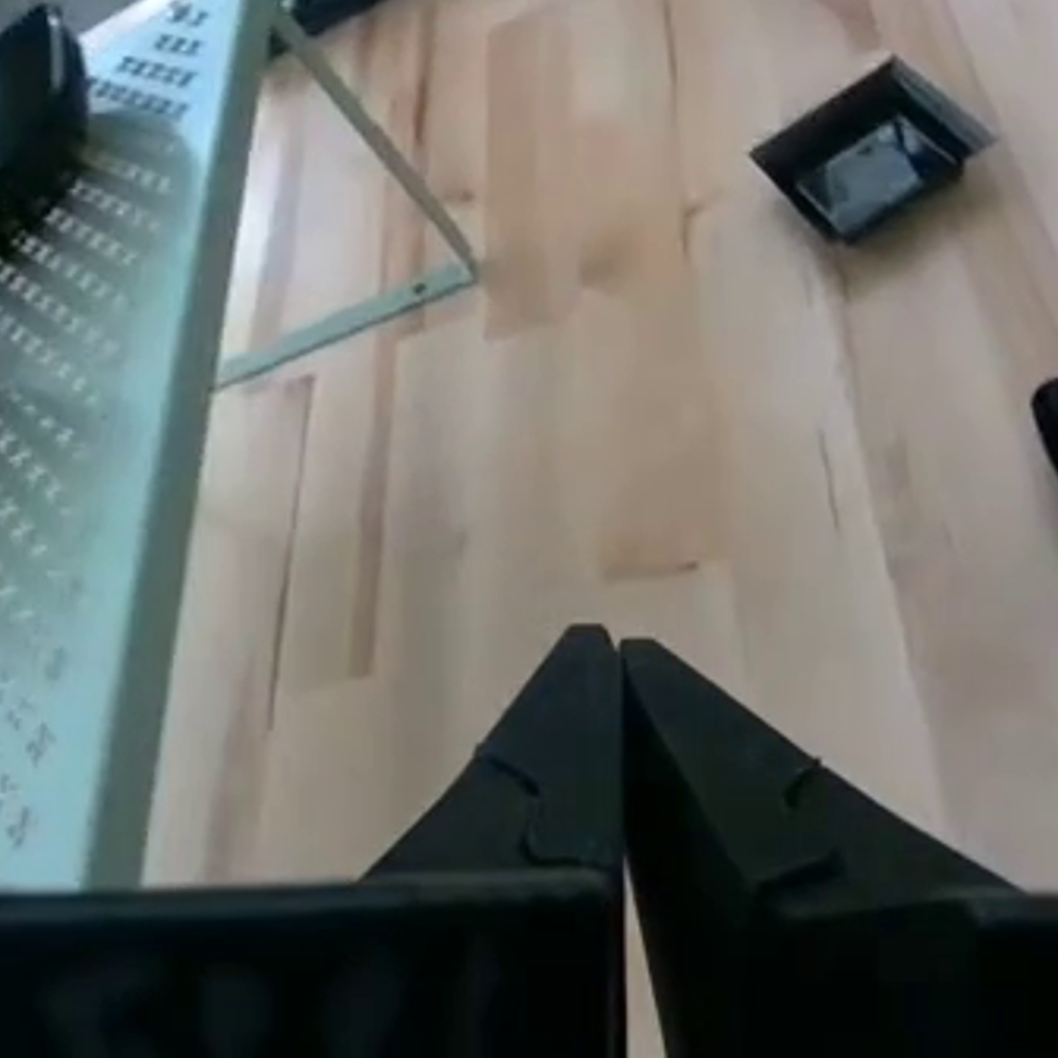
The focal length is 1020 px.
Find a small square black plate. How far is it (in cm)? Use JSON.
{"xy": [880, 146], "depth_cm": 35.8}
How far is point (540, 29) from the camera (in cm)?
50.7
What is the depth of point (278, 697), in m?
0.373
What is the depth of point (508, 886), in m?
0.036
